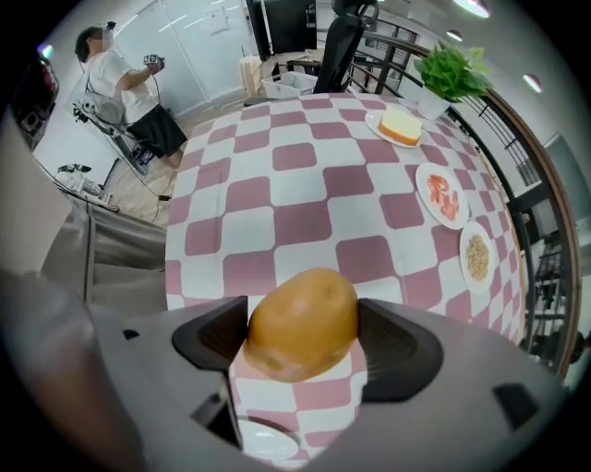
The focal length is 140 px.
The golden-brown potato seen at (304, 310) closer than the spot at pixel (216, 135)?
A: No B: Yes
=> B
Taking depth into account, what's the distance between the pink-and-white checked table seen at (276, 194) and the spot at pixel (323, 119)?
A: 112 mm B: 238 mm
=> B
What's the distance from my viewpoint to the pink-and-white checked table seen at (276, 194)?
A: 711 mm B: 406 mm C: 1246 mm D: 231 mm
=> D
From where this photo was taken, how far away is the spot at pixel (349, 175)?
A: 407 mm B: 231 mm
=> B
